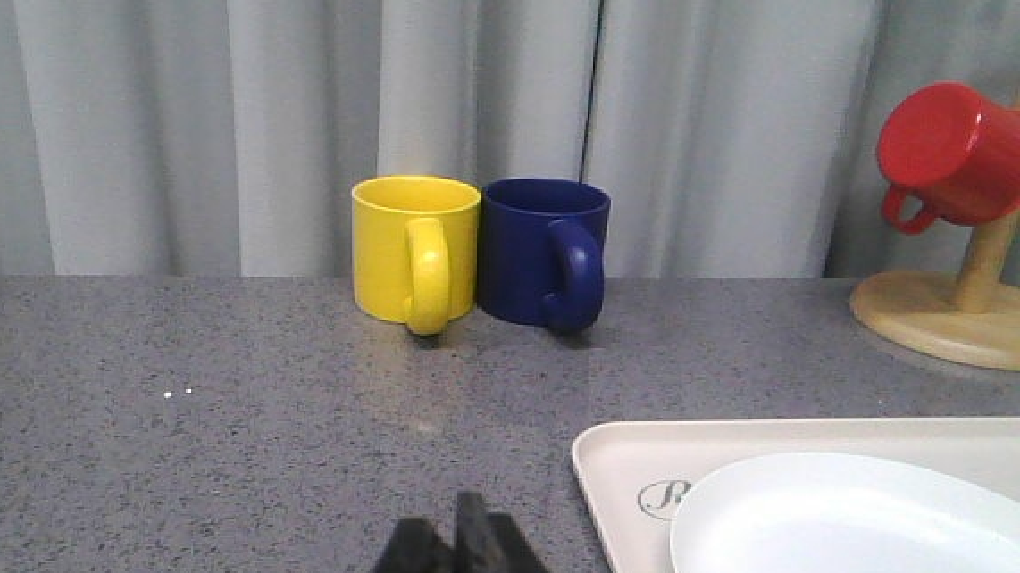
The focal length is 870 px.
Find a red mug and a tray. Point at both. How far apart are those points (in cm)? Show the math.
Red mug: at (951, 141), depth: about 51.1 cm
Tray: at (636, 468), depth: about 44.9 cm
Gap across the image: about 26.7 cm
Depth gap = 51.1 - 44.9 = 6.2 cm
Total distance = sqrt(gap across the image^2 + depth gap^2) = sqrt(26.7^2 + 6.2^2) = 27.4 cm
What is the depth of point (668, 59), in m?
0.619
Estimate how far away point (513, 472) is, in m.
0.444
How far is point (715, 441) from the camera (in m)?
0.469
